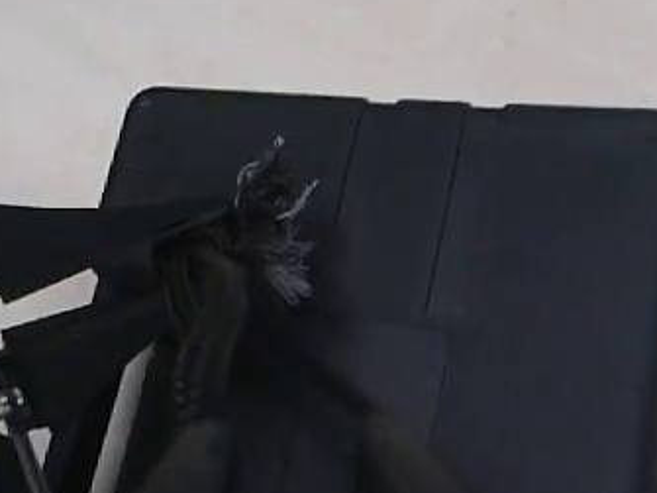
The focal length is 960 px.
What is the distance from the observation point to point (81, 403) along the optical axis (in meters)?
0.269

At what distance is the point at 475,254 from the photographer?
31.9 centimetres

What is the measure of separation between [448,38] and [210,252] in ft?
0.587

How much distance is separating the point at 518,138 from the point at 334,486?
0.131m

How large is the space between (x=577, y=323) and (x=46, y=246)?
16.0cm

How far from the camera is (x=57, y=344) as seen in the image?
10.41 inches

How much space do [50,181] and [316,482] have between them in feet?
0.761

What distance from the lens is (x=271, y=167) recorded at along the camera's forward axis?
0.348 meters

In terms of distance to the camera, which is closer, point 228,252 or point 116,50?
point 228,252

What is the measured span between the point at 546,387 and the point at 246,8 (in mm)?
252

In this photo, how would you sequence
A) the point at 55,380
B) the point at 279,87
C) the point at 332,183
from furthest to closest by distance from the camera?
the point at 279,87
the point at 332,183
the point at 55,380

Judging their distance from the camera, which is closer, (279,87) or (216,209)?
(216,209)

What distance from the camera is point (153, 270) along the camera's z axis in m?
0.294

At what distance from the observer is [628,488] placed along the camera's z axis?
284 mm

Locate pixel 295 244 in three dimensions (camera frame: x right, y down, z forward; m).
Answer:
(-0.011, -0.001, 0.327)

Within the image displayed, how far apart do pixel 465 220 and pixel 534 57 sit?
113 mm

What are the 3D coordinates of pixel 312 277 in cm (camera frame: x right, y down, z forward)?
(-0.5, 1.1, 33.3)

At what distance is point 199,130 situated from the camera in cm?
37.7

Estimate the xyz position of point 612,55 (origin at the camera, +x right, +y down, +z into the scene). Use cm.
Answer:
(11.2, -7.5, 39.5)

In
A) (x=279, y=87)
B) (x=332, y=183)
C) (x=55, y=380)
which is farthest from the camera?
(x=279, y=87)

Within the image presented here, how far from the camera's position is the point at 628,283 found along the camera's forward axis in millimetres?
299

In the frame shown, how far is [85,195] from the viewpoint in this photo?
1.478ft

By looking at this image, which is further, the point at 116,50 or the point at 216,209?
the point at 116,50
